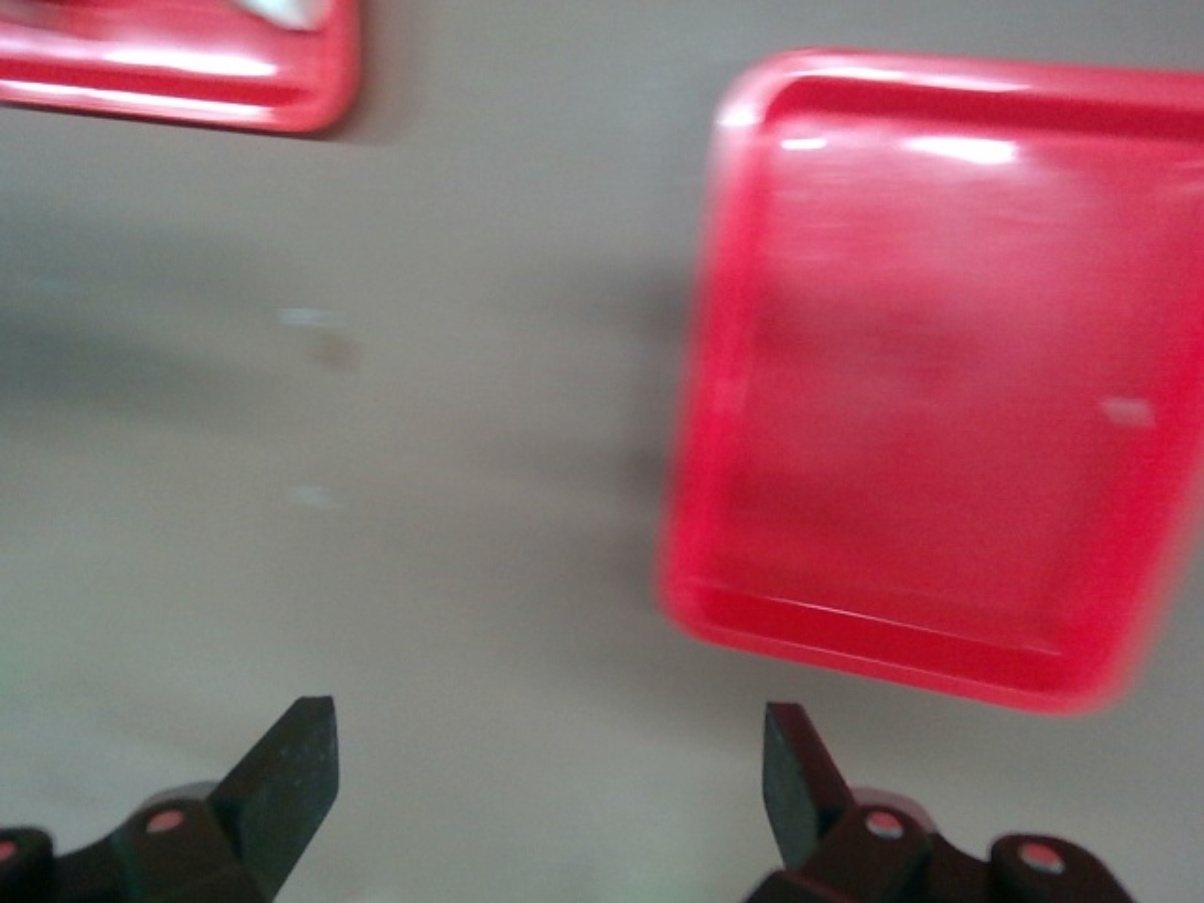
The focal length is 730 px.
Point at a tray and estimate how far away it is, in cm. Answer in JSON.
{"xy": [922, 367], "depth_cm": 39.9}
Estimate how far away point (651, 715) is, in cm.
52.3
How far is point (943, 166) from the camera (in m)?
0.36
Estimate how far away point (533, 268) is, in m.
0.44
